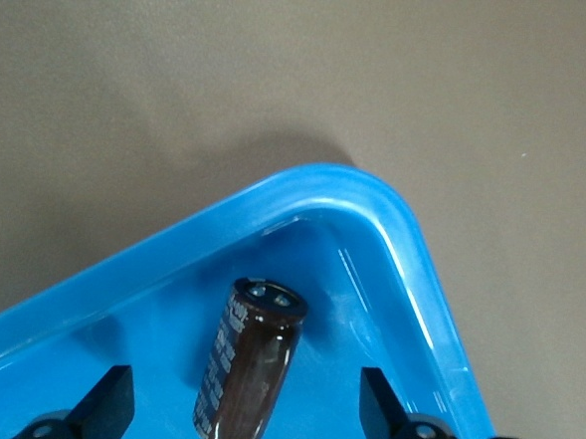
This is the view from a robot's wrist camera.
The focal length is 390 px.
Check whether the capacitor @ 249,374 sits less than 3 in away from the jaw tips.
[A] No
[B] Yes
B
